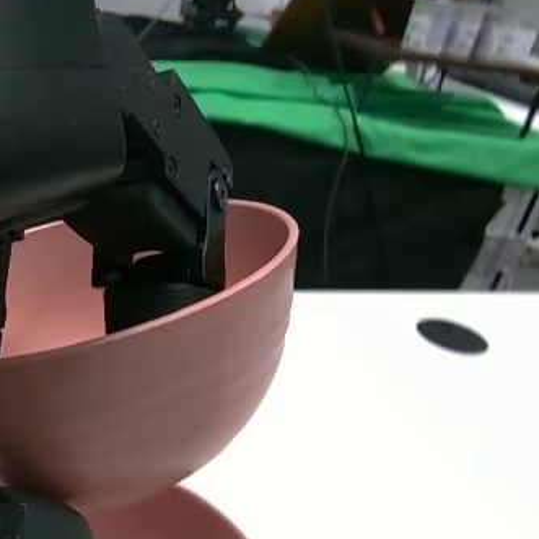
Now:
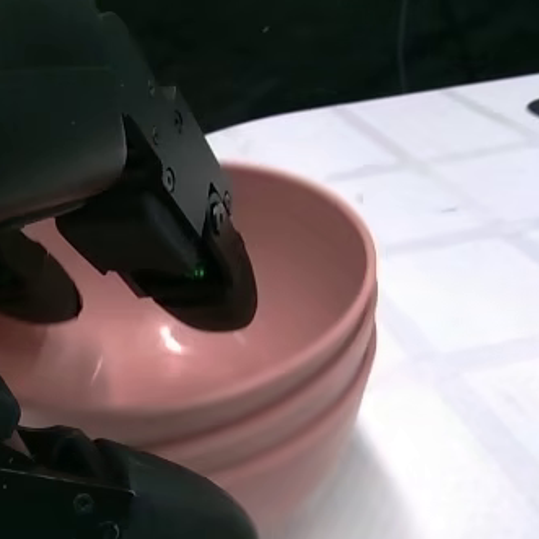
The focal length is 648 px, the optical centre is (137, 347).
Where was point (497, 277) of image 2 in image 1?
[369, 495]
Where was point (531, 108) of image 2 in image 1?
[420, 327]
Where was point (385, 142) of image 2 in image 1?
[299, 337]
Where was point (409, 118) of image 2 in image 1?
[322, 315]
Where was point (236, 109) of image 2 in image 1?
hidden
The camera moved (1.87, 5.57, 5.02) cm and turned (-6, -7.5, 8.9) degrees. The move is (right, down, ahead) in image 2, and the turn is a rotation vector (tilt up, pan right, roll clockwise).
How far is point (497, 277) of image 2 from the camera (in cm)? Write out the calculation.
Match in image 1: (369, 495)
Lens distortion: small
Without the rotation = (369, 495) rotated by (6, 7.5, -8.9) degrees = (481, 386)
Disparity in y = 386 - 277 = 109 px
Pixels from centre = 386 - 347 = 39 px
Depth = (focal length * move down - pixels from centre * move ahead) / disparity = (648 * 5.57 - 39 * 5.02) / 109 = (3609.36 - 195.78) / 109 = 3413.58 / 109 = 31.3 cm
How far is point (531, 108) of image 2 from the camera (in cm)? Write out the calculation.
Match in image 1: (420, 327)
Lens distortion: too large to triangulate
Depth by eye: about 46.4 cm
